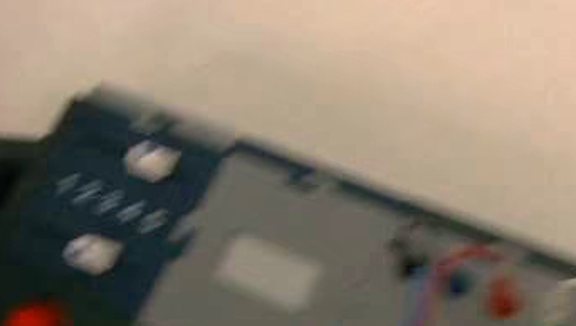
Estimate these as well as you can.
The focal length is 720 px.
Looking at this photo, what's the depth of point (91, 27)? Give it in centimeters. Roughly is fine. 57 cm
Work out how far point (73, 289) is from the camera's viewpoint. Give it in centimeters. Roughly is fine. 38 cm
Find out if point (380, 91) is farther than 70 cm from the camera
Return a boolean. false
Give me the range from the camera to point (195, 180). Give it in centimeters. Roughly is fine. 39 cm
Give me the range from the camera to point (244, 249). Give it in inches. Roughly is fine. 14 in
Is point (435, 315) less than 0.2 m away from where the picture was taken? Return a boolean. false
